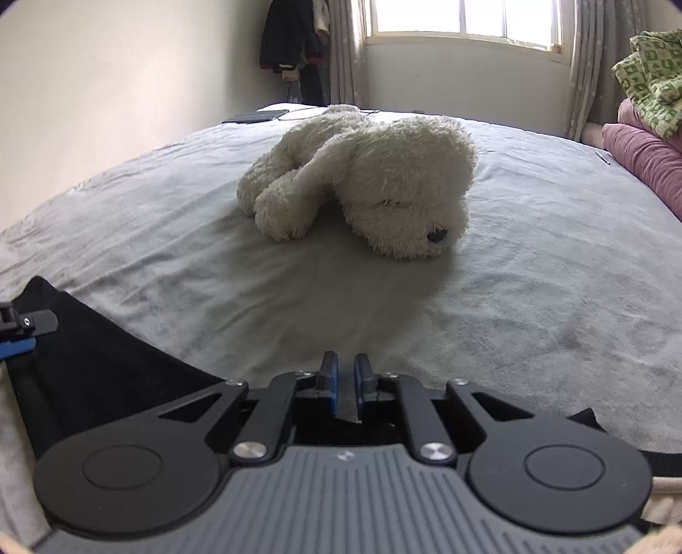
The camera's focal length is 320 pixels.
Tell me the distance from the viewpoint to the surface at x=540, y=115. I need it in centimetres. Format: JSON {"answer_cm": 154.3}
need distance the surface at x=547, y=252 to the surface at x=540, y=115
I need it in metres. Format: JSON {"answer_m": 1.971}
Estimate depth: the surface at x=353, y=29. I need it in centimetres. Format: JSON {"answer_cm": 165.4}
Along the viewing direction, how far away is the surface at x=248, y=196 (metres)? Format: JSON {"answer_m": 0.337}
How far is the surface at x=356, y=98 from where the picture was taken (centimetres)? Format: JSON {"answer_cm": 197.6}
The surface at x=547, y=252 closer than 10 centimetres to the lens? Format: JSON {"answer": false}
